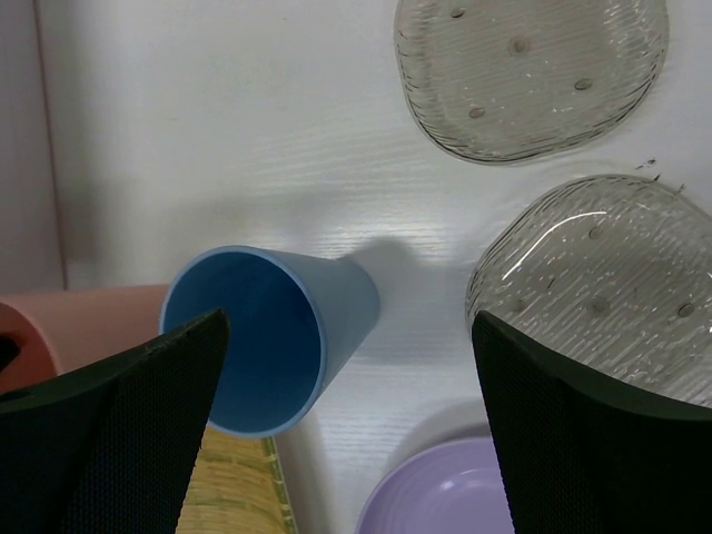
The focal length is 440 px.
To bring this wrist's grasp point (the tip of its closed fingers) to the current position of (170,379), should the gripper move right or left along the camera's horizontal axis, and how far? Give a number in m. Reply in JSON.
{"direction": "left", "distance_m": 0.042}

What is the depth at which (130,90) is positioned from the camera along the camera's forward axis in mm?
359

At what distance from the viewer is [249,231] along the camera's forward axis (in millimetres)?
332

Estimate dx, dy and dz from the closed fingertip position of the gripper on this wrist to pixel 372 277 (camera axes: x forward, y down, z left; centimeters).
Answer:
(15.5, -1.0, -1.0)

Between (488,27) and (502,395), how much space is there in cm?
24.3

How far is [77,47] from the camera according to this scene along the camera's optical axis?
1.224ft

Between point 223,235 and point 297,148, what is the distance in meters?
0.09

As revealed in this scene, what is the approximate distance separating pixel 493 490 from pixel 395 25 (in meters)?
0.31

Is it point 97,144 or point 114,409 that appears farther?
point 97,144

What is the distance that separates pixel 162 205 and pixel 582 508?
35.8 centimetres

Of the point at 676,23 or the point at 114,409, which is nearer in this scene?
the point at 114,409

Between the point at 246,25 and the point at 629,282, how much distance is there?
31.6 centimetres

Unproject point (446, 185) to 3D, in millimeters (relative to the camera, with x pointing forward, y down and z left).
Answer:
(285, -51, -53)

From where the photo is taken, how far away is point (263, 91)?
0.32 m

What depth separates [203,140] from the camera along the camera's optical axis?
1.116 feet

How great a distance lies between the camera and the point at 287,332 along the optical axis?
29.2 cm

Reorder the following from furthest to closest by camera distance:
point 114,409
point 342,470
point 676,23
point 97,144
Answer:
point 97,144 > point 342,470 > point 676,23 > point 114,409

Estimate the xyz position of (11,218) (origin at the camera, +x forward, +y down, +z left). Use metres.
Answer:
(0.336, -0.035, 0.275)

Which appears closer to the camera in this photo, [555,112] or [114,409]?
[114,409]

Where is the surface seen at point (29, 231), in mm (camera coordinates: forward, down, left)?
(354, -26, 276)

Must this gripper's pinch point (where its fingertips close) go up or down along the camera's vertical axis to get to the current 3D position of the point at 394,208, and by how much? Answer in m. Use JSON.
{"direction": "up", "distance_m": 0.057}

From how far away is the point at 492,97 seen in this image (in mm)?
273

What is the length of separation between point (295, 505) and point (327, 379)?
7.89 inches

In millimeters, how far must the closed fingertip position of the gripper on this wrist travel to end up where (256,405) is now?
96

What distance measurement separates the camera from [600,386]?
84 mm

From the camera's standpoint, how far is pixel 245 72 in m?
0.33

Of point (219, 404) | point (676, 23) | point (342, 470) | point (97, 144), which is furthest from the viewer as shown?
point (97, 144)
